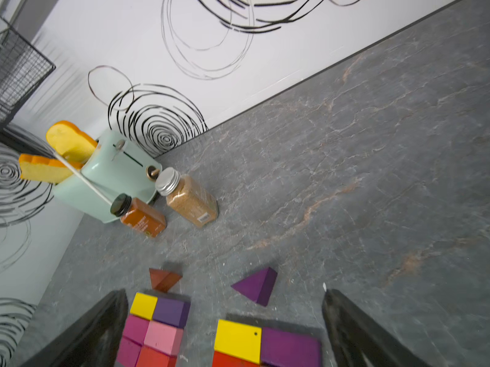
offset from gripper axis to the yellow brick located at <238, 339> (centimeters) = 1 right, 17 down
left or right the purple brick located at <289, 349> = right
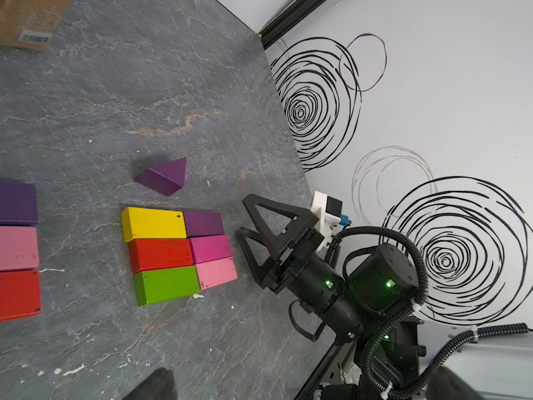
left or right the yellow brick located at <145, 223> = left
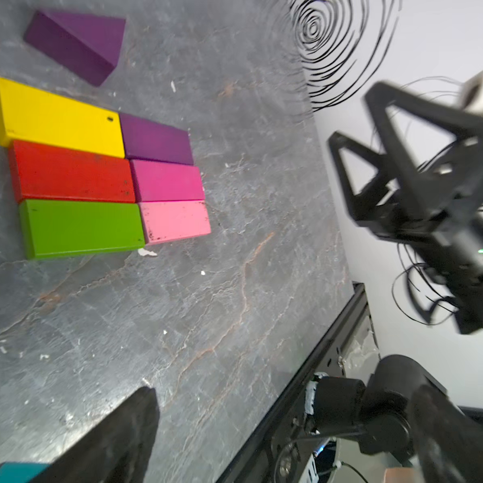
left or right the yellow brick located at <36, 116> = left
